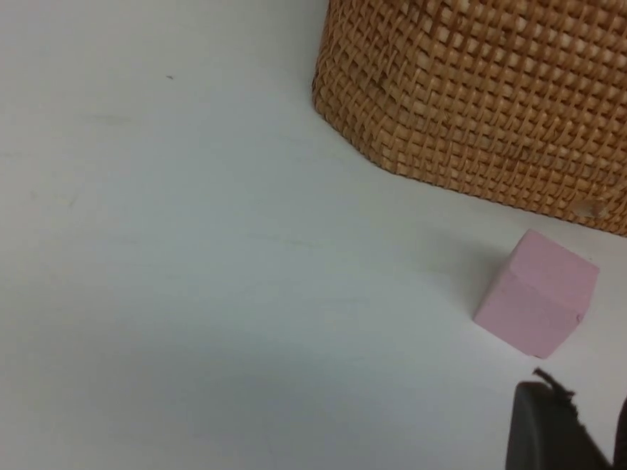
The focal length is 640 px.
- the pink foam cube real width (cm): 3.6
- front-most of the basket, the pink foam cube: pink foam cube
